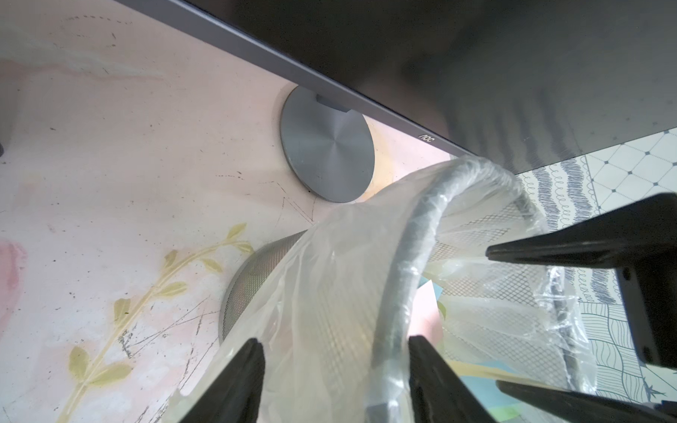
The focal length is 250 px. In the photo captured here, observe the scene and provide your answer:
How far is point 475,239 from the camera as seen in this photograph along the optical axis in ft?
0.732

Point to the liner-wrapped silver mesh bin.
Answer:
[410, 262]

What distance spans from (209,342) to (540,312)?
0.324 meters

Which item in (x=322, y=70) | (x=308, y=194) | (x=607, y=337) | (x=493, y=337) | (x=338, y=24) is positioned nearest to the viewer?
(x=338, y=24)

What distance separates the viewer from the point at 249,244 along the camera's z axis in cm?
32.3

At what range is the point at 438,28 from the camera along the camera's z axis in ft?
0.500

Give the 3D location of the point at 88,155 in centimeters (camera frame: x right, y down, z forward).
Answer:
(-24.1, -5.0, 23.9)

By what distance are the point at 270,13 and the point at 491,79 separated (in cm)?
17.5

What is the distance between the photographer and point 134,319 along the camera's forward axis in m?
0.242

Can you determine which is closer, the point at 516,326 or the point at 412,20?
the point at 412,20

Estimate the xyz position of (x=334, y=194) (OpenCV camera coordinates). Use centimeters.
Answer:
(-0.8, -2.7, 40.9)

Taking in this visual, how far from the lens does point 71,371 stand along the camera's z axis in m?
0.212

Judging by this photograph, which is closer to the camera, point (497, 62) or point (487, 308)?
point (497, 62)

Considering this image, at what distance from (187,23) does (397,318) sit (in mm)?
164

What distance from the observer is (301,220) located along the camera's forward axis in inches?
14.79

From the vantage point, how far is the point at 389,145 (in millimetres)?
524

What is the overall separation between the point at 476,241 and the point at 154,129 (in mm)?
348

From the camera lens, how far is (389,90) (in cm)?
20.2
